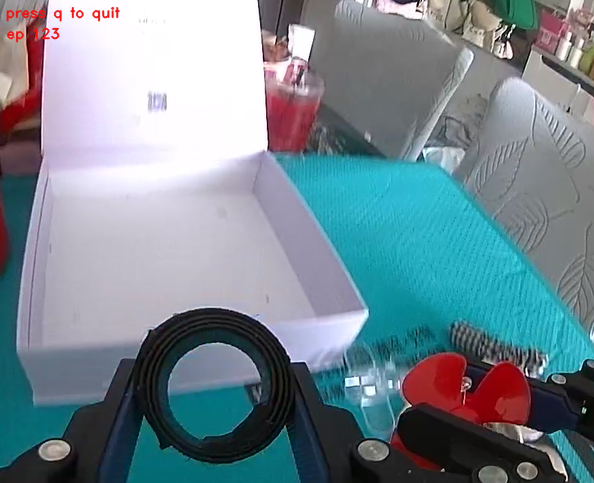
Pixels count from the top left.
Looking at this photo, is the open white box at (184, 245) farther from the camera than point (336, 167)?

No

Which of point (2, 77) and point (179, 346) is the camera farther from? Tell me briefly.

Point (2, 77) is deeper.

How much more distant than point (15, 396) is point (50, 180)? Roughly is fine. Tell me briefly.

Looks like 13 centimeters.

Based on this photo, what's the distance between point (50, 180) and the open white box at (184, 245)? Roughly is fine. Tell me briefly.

That's roughly 14 centimeters.

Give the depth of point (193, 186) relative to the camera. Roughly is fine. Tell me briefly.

41 centimeters from the camera.

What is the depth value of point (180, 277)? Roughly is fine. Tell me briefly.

Around 32 centimeters.

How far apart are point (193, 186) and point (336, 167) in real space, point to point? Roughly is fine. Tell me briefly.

My estimate is 19 centimeters.

